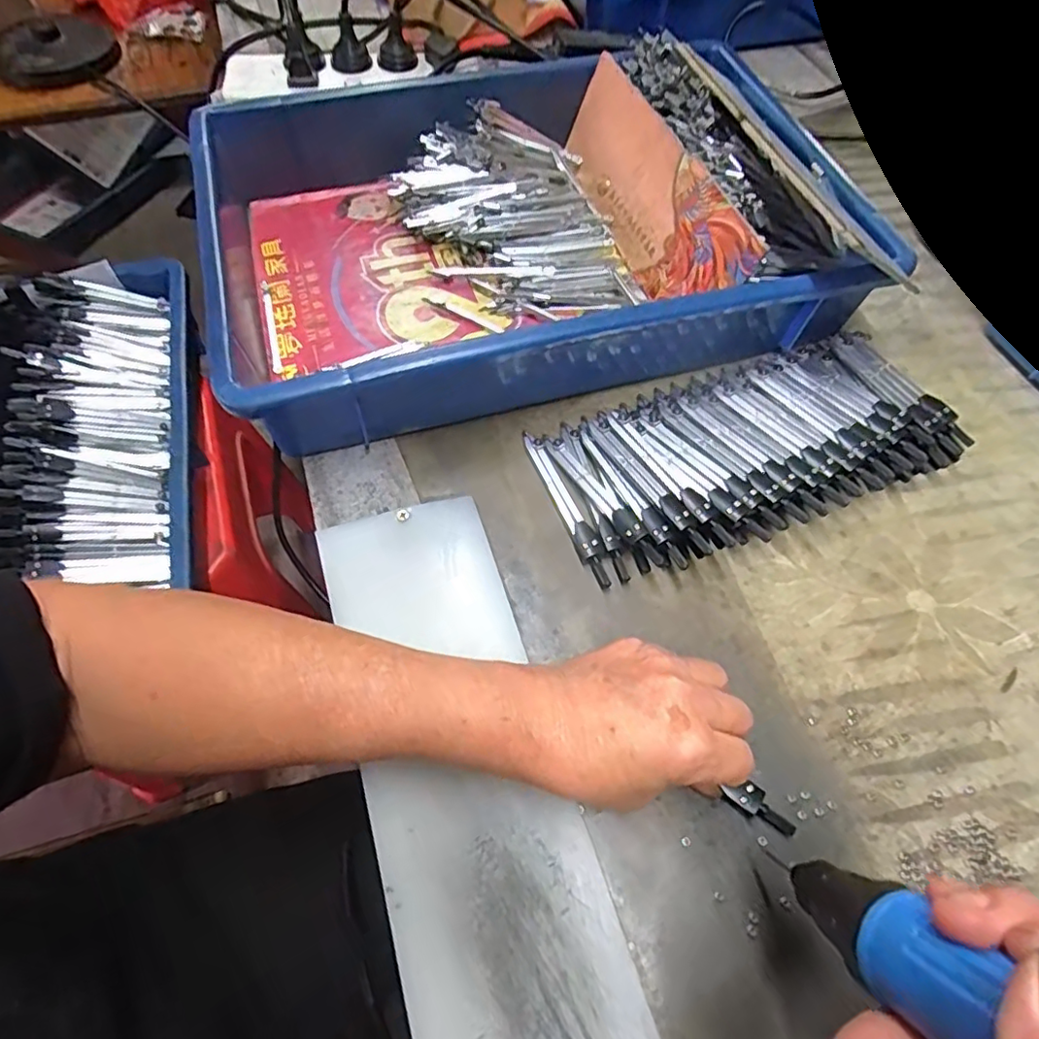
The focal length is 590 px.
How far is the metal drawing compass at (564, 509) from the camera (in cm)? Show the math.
Endpoints: (533, 436), (609, 588)
Physical size ≈ 10.3 cm
Apparent size = √((609 - 533)² + (588 - 436)²) = 170 px
Distance from the camera = focal length × physical size / apparent size = 590 × 10.3 / 170 = 35.7 cm
